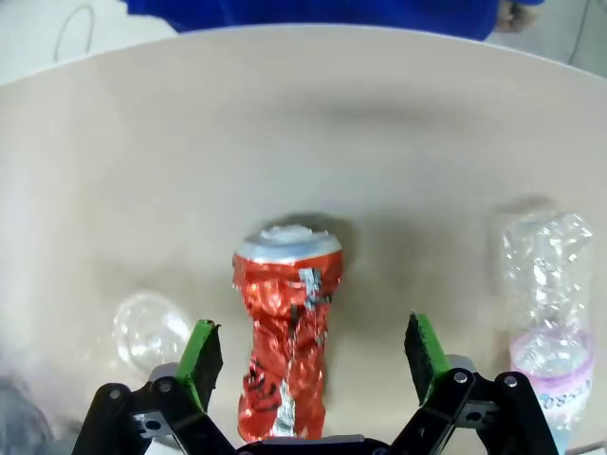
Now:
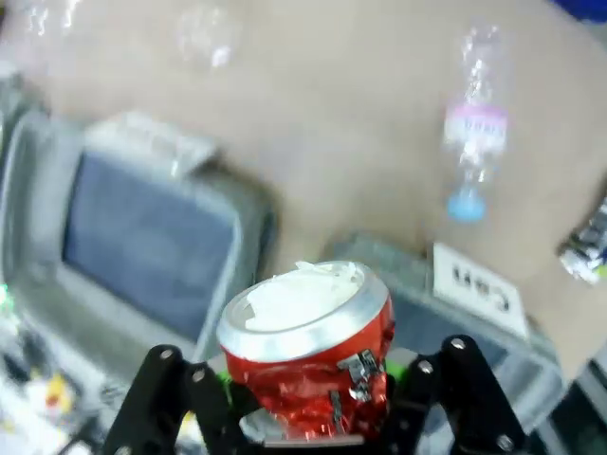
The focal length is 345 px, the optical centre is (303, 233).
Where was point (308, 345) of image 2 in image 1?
moved
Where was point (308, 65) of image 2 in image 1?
hidden
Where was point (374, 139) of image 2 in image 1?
hidden
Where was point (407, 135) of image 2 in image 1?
hidden
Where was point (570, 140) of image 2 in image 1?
out of view
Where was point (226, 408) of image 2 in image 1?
on the gripper
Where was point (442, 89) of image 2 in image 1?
[495, 318]
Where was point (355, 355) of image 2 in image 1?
moved
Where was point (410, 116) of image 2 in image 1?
hidden
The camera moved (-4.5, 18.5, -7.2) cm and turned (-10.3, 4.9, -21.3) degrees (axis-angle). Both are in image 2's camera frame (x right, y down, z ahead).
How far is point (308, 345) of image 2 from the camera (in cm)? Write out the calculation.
Match in image 1: it moved, so can't triangulate
Depth by eye ≈ 9.3 cm
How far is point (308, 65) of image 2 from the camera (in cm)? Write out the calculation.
Match in image 1: hidden, so can't triangulate
Depth by eye ≈ 28.9 cm
